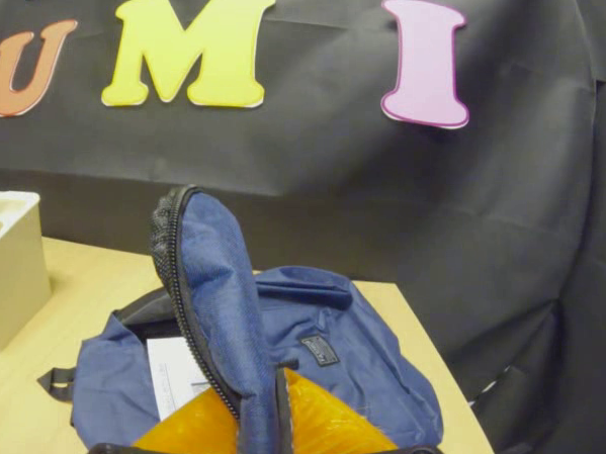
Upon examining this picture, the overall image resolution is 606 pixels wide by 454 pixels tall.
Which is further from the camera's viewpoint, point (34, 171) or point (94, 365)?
point (34, 171)

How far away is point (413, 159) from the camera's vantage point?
0.556 m

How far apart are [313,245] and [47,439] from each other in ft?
1.865

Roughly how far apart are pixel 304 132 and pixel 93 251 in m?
0.524

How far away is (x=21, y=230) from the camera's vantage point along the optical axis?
33.0cm

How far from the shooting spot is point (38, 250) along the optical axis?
15.14 inches

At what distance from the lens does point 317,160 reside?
0.570 meters

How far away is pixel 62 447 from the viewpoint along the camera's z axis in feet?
0.628

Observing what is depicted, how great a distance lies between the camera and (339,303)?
1.311 ft

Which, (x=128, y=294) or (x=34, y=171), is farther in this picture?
(x=34, y=171)

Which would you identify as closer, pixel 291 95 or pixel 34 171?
pixel 291 95

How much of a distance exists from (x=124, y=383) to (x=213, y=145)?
47.1 centimetres

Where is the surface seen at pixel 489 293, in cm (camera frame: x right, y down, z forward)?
(39.8, 14.7, 61.2)

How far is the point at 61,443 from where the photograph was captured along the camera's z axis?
19.5 cm

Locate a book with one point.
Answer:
[172,371]

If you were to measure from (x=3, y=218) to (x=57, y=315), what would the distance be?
190mm

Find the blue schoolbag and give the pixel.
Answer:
(329, 346)

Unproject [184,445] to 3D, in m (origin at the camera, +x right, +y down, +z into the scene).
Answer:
(-0.033, 0.073, 0.073)

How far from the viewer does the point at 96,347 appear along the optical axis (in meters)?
0.326
